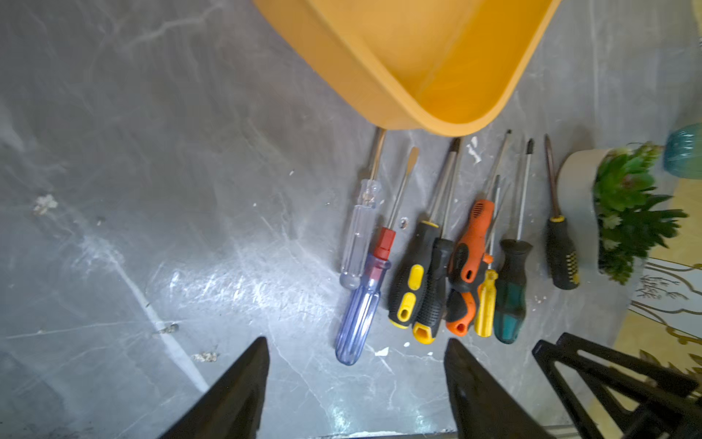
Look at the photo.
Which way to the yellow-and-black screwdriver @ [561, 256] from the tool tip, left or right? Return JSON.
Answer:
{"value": "right"}
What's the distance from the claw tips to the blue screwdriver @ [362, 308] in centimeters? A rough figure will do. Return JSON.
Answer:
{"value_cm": 9}
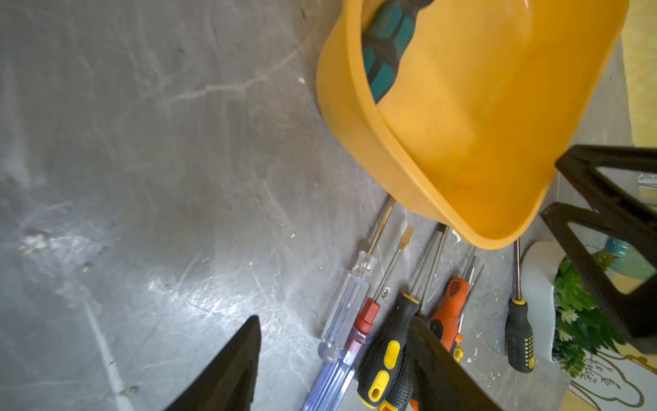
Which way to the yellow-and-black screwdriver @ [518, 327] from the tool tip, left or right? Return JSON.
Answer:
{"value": "right"}
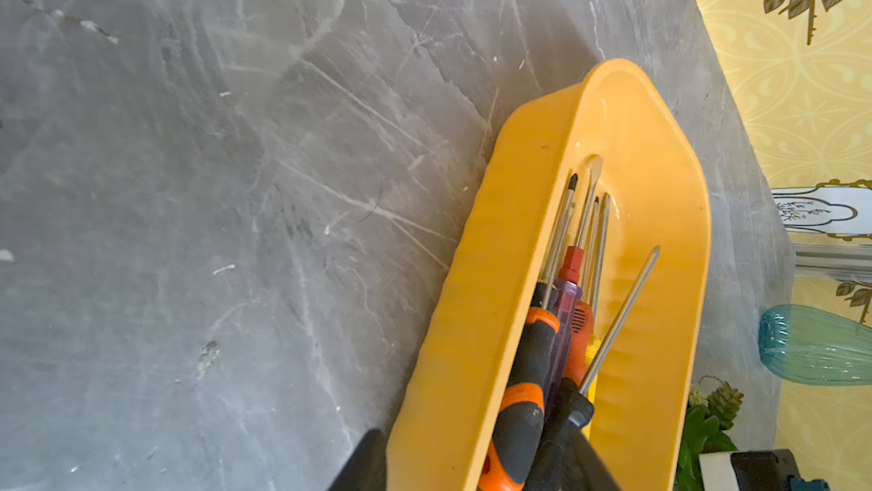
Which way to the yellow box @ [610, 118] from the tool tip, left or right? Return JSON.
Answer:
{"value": "right"}
